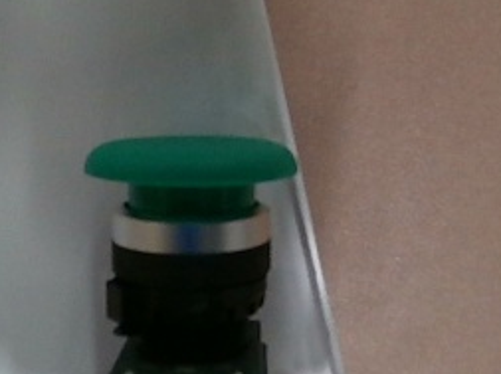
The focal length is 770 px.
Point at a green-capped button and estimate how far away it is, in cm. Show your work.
Location: (181, 177)
Opposite edges: (103, 179), (280, 179)
Apparent size = 280 - 103 = 177 px
Real size ≈ 3.2 cm
Depth = focal length · real size / apparent size = 770 · 3.2 / 177 = 13.9 cm
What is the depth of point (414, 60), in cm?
23.6
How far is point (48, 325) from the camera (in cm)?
17.1
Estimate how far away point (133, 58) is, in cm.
16.5
